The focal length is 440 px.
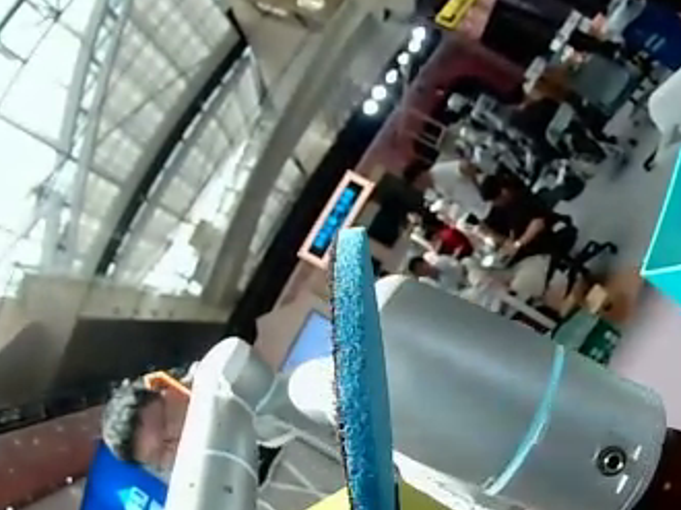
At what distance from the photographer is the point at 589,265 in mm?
2900

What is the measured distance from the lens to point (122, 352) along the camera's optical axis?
5.420m

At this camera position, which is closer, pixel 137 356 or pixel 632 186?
pixel 632 186

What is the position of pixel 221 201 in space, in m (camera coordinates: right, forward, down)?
(-1.804, 6.451, -0.848)

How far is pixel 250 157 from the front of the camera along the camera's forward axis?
647.0cm

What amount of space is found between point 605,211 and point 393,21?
4484 millimetres

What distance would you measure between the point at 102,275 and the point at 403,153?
15.259 ft

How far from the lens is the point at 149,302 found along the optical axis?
5879mm

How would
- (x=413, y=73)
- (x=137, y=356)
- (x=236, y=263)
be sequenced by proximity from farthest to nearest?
(x=236, y=263) → (x=413, y=73) → (x=137, y=356)

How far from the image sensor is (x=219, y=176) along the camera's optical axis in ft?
21.110

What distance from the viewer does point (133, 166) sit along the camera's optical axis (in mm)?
5047

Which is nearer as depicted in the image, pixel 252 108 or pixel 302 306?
pixel 252 108

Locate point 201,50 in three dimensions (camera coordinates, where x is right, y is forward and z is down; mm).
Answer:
(-1915, 5268, -2825)

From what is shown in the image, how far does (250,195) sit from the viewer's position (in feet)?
21.683

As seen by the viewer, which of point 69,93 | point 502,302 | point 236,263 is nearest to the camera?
point 502,302

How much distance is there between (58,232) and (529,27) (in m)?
6.218

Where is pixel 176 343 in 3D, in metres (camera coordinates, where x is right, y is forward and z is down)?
(-2.618, 6.447, 1.321)

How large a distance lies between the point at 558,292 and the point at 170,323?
5.492 meters

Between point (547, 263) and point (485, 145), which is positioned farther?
point (485, 145)

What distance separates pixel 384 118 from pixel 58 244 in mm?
5018

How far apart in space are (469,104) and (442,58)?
1.809 metres

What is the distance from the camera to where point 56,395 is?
4228 millimetres

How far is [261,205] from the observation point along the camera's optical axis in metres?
6.674
